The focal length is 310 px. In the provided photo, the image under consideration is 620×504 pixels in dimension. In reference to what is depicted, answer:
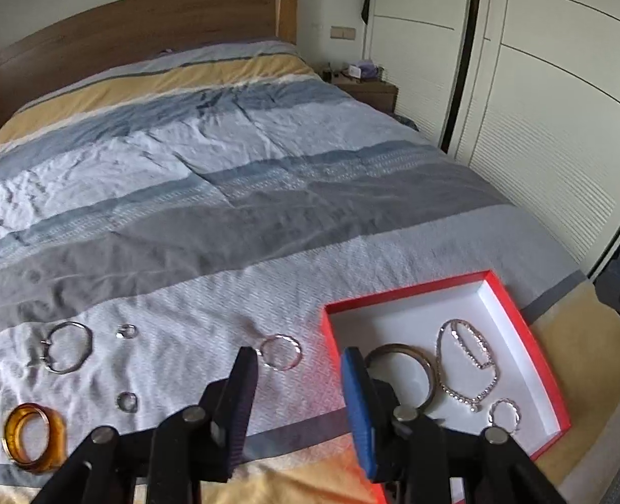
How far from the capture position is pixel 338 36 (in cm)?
158.1

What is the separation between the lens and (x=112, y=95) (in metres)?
0.917

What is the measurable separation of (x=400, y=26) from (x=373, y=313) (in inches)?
67.85

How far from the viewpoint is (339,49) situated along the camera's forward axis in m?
1.642

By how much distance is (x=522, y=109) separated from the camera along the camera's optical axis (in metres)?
0.907

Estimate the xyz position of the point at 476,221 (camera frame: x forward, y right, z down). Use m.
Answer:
(0.441, 0.264, -0.052)

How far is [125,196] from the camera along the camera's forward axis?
461 millimetres

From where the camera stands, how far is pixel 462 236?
41.0cm

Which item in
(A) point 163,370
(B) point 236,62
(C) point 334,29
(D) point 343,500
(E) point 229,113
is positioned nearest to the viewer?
(D) point 343,500

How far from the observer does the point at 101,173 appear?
530 millimetres

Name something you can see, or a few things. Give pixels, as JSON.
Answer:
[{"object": "metal bangle", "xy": [404, 374]}, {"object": "small silver bracelet", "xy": [504, 411]}, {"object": "wooden headboard", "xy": [126, 31]}, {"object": "large hoop", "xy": [69, 346]}, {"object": "amber bangle", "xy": [33, 437]}, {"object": "silver chain necklace", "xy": [465, 363]}]

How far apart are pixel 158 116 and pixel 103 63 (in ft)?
2.857

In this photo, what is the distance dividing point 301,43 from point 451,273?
174.1 cm

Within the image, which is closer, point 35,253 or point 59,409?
point 59,409

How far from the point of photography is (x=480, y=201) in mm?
489

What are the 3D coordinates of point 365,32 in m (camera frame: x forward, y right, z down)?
(1.609, 0.365, -1.414)

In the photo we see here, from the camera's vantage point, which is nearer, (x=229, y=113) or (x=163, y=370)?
(x=163, y=370)

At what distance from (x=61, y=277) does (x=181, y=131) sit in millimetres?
480
